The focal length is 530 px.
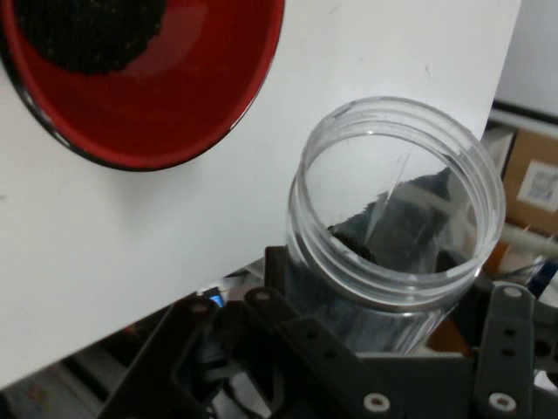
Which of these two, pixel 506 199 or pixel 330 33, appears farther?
pixel 506 199

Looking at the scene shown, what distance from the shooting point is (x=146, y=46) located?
0.295 metres

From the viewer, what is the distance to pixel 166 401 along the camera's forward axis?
0.100 m

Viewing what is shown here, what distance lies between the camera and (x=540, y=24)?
0.951 metres

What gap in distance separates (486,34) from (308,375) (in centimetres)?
69.0

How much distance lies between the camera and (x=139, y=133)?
0.267m

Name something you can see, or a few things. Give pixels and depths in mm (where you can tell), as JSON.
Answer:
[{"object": "red bowl", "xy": [182, 97], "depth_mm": 297}, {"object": "lidless jar", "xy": [397, 227]}]

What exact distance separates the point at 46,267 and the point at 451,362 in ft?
0.845

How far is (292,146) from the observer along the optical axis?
17.63 inches

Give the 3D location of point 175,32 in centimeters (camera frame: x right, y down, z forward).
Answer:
(-5.9, -10.0, 30.2)

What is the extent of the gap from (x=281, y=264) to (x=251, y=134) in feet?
0.798

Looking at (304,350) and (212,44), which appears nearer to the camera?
(304,350)

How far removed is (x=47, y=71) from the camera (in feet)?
0.807

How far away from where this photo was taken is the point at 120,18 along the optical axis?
273 mm

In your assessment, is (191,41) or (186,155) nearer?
(186,155)

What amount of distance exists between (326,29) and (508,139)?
955mm

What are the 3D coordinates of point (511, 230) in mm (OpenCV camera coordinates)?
(496, 46, 1140)

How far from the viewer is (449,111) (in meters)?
0.687
